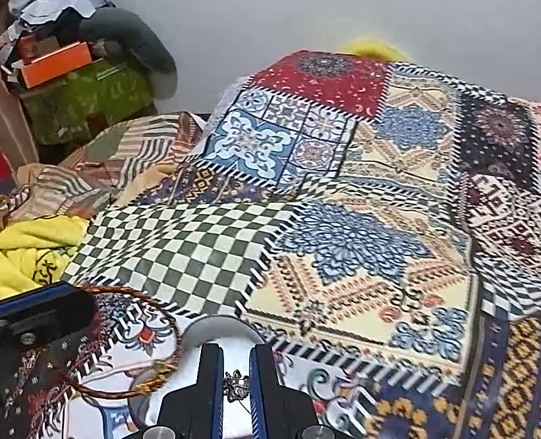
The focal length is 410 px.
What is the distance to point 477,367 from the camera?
0.229 metres

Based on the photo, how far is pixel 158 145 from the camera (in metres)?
1.046

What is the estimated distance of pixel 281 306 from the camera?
0.297 m

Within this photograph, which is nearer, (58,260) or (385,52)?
(58,260)

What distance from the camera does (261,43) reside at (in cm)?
148.1

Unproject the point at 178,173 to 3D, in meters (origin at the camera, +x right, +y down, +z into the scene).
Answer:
(-0.134, -0.069, 0.588)

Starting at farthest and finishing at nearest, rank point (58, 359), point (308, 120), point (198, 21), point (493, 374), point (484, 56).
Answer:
point (198, 21) → point (484, 56) → point (308, 120) → point (58, 359) → point (493, 374)

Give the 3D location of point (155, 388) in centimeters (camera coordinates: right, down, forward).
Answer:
(-7.4, 11.0, 24.1)

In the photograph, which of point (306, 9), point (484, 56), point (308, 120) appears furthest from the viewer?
point (306, 9)

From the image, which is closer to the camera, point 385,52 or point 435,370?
point 435,370

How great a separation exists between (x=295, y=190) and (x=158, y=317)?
0.987 feet

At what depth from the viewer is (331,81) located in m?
0.708

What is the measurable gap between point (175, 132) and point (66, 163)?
0.373 m

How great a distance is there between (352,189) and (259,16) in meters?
1.201

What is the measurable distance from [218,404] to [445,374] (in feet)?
0.649

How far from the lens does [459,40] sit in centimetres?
118.0

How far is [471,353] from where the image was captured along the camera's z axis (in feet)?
0.764

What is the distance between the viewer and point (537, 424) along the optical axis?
0.196 meters

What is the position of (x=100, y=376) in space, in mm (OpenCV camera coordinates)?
(-123, 114, 263)

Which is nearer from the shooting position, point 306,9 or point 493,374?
point 493,374

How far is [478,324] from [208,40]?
1576 millimetres

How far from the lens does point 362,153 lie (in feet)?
2.004

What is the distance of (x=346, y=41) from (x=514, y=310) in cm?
130.1
